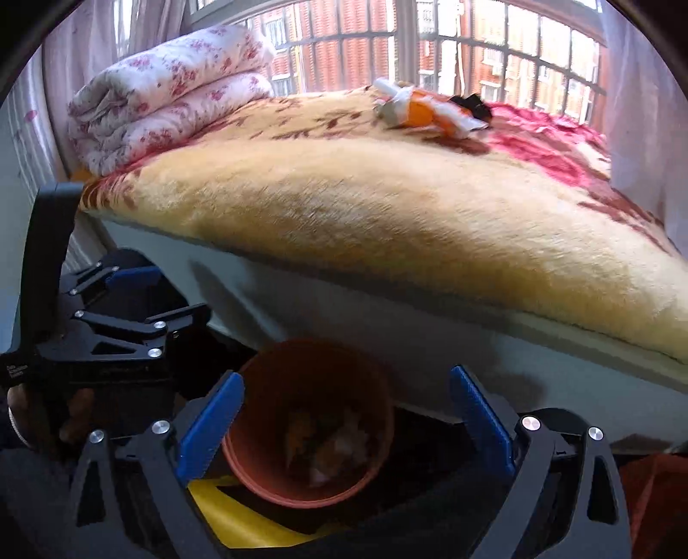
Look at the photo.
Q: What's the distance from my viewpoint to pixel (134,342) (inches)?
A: Close to 4.5 inches.
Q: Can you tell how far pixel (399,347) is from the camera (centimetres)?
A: Pixel (399,347) sits about 31.3 centimetres away.
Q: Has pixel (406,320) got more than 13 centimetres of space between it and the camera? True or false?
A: True
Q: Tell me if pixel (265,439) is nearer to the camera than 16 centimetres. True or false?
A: False
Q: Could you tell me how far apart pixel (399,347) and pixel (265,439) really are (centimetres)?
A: Just about 28.6 centimetres.
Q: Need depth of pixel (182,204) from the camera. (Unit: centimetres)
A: Around 23.4 centimetres.
